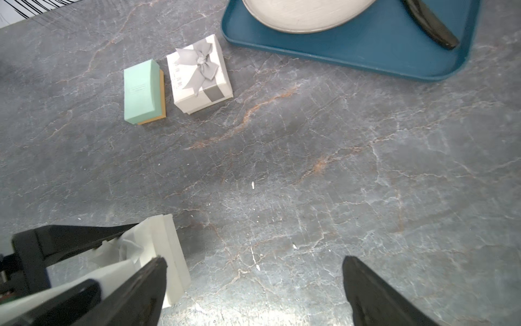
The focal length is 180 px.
Operator: During a right-to-left gripper sweep in the camera's view, is the grey bow reached before or after the gripper's present spot?
Robot: After
Operator: The green box near (142,75) should sit in the middle of the final image. Trimming is not allowed, only adding canvas: which side, left or right?
Robot: Left
